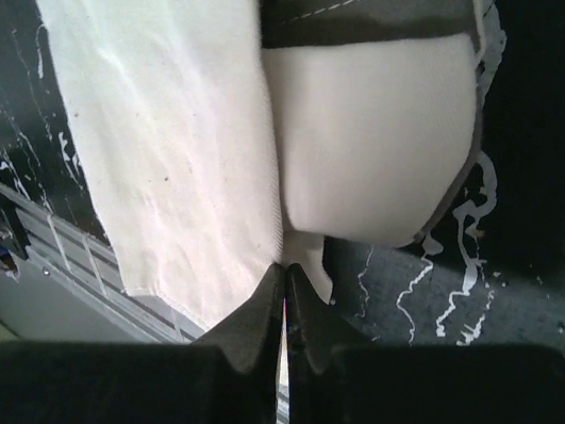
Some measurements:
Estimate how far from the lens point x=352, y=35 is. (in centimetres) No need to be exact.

~11 centimetres

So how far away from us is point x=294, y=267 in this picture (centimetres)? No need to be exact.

~13 centimetres

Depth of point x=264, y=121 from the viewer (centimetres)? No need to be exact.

~12 centimetres

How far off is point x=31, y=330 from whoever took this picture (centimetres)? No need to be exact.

~60 centimetres

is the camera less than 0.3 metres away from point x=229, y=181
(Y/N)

Y

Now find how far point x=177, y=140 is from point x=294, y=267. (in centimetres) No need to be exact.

~7 centimetres

